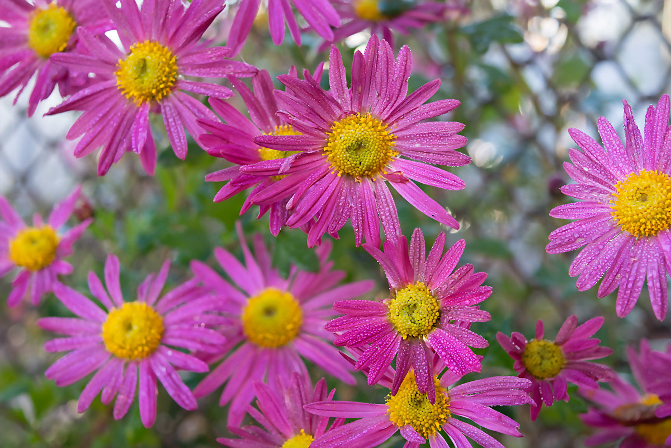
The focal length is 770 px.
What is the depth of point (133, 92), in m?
0.215
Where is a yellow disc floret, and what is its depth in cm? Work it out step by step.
Pixel: (359, 145)
Edge pixels: (325, 145), (395, 147)
Size in pixels = √((395 - 325)² + (147 - 145)²) = 70 px
Real size ≈ 1.8 cm
Distance from the camera = focal length · real size / size in pixels = 770 · 1.8 / 70 = 19.8 cm
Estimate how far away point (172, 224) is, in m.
0.301
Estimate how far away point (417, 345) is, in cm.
19.3
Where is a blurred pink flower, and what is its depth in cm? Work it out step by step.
Pixel: (131, 340)
Edge pixels: (44, 349), (220, 334)
Size in pixels = √((220 - 44)² + (349 - 334)²) = 177 px
Real size ≈ 5.6 cm
Distance from the camera = focal length · real size / size in pixels = 770 · 5.6 / 177 = 24.4 cm
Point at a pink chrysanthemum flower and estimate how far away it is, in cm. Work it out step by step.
Pixel: (362, 147)
Edge pixels: (255, 203), (454, 100)
Size in pixels = √((454 - 255)² + (203 - 100)²) = 224 px
Real size ≈ 5.8 cm
Distance from the camera = focal length · real size / size in pixels = 770 · 5.8 / 224 = 19.9 cm
